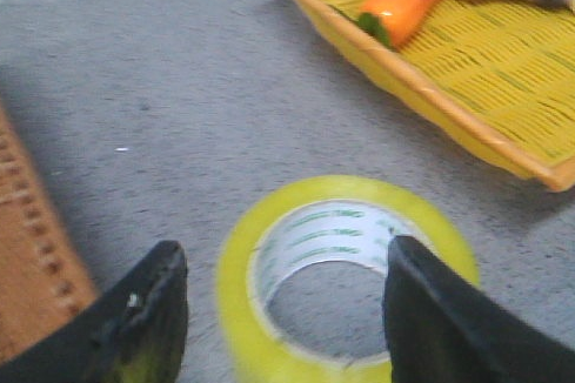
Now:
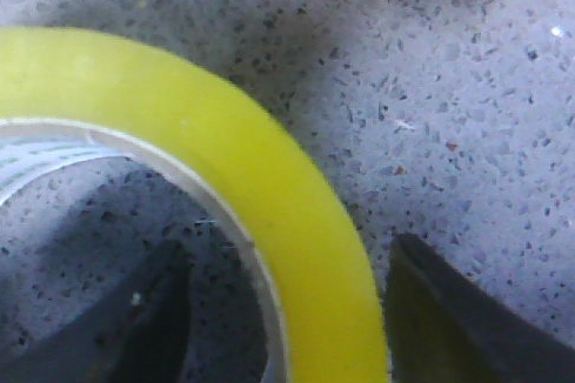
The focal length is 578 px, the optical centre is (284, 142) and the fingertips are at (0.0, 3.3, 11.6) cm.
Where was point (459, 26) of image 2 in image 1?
[511, 239]
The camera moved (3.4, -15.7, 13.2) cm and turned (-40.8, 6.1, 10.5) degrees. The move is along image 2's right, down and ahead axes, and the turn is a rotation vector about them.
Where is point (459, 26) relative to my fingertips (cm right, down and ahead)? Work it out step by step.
In image 1: (511, 239)
Lens distortion: small
Without the rotation = (511, 239) rotated by (40.8, -6.1, -10.5) degrees = (447, -250)
Parallax in y = -250 - 26 = -276 px
Pixels from centre = -250 - 142 = -392 px
Depth = (focal length * move down - pixels from centre * move ahead) / parallax = (578 * (-15.7) - (-392) * 13.2) / (-276) = (-9074.6 - (-5174.4)) / (-276) = -3900.2 / (-276) = 14.1 cm
Right of the camera = (x - centre x) * depth / focal length = (459 - 284) * 14.1 / 578 = 4.3 cm
Down from the camera = (y - centre y) * depth / focal length = (26 - 142) * 14.1 / 578 = -2.8 cm
From the fingertips = (right, down, depth) - fingertips = (4.3, -2.8, 14.1) - (0.0, 3.3, 11.6) = (4.3, -6.1, 2.5) cm
Would closing now pinch that exact spot? no
